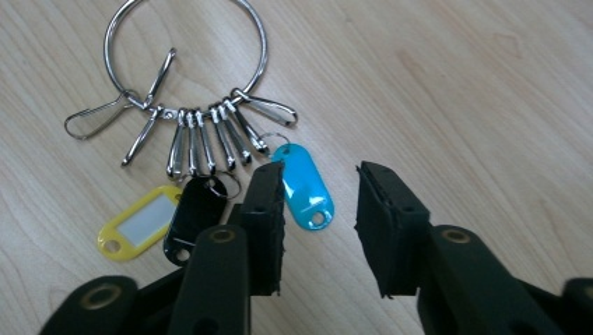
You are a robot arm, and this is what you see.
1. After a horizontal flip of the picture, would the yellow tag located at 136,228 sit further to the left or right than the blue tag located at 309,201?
right
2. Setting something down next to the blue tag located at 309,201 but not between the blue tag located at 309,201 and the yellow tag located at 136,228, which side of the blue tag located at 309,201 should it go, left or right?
right
